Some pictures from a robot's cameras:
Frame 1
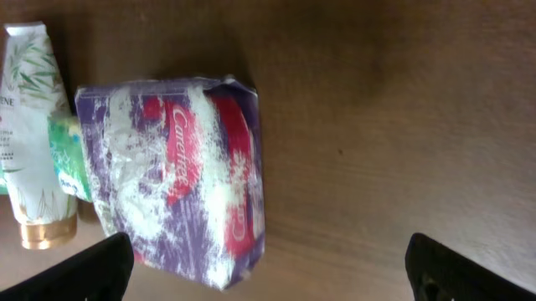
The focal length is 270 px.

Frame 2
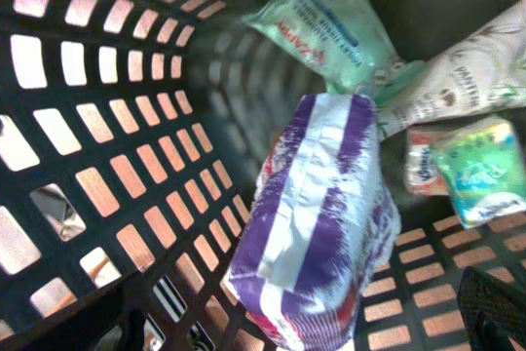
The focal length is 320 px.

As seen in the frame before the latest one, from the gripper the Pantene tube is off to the left.
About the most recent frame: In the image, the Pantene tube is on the right.
